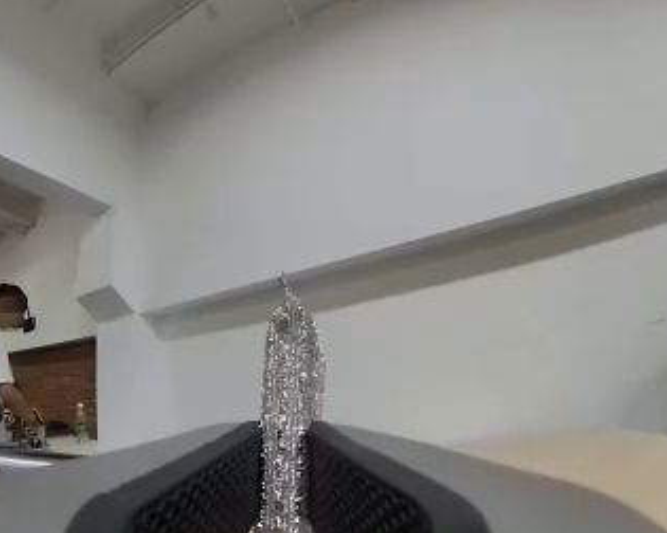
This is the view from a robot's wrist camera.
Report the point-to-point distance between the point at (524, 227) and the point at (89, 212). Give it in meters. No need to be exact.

2.3

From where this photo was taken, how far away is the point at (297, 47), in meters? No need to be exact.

1.6

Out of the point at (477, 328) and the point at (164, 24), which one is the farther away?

point at (164, 24)

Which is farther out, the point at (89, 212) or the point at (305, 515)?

point at (89, 212)

